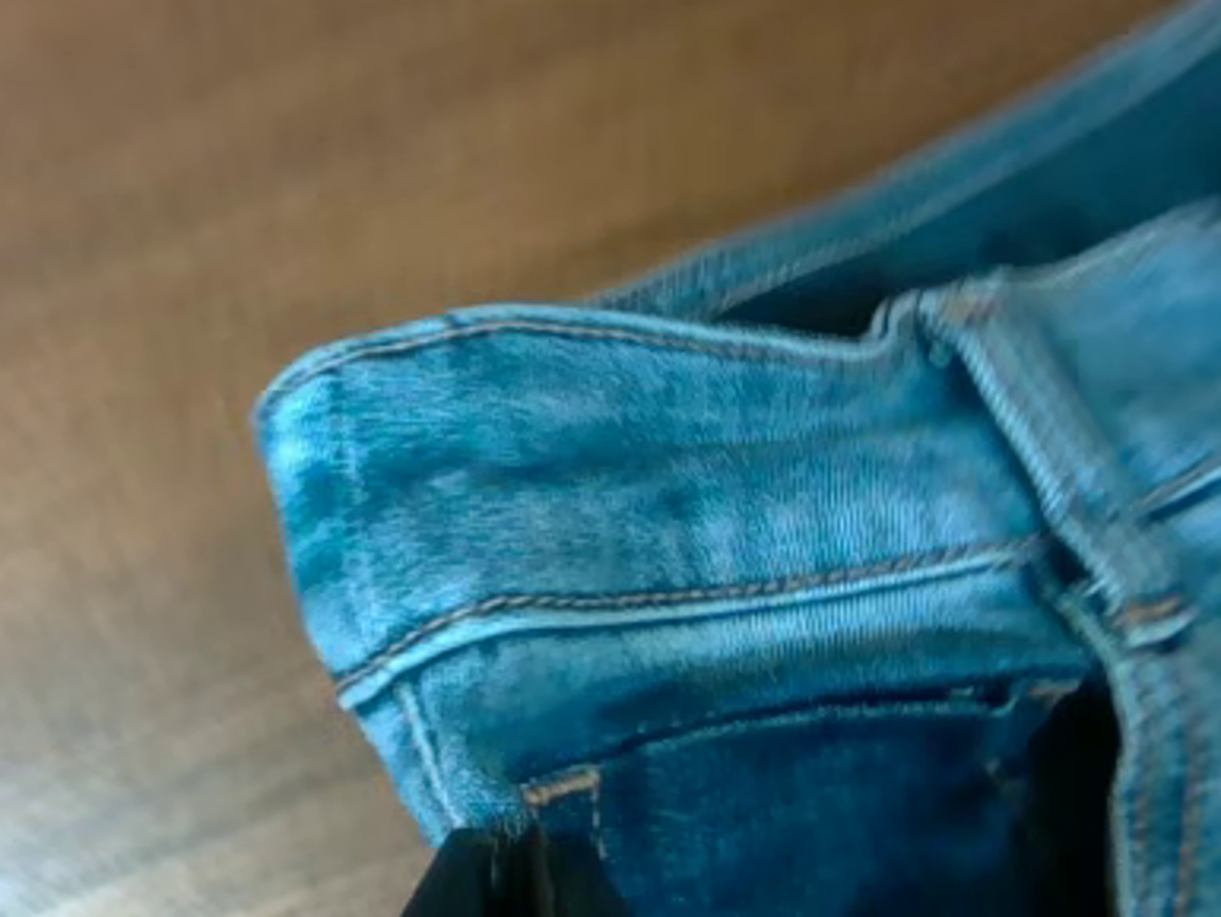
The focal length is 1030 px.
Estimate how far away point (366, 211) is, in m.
0.204
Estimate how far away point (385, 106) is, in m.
0.207
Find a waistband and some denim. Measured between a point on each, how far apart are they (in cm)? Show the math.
Waistband: pixel (559, 468), depth: about 17.2 cm
Denim: pixel (1051, 436), depth: about 16.6 cm
Offset in the image plane: about 8.0 cm
Depth offset = 17.2 - 16.6 = 0.6 cm
Distance = sqrt(offset in the image plane^2 + depth offset^2) = sqrt(8.0^2 + 0.6^2) = 8.0 cm
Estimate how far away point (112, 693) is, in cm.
19.3
